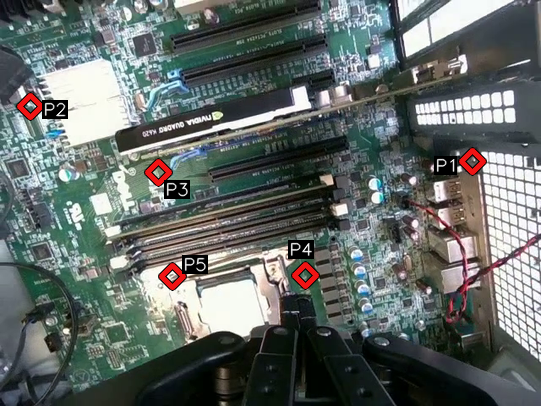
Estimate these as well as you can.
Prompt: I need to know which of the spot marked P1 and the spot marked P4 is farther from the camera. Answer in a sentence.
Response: The more distant is the spot marked P4.

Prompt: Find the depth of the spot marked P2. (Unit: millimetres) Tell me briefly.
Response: Estimated at 208 mm.

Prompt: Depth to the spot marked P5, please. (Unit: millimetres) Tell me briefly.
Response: About 234 mm.

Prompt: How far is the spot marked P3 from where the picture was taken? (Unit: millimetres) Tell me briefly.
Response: About 218 mm from the camera.

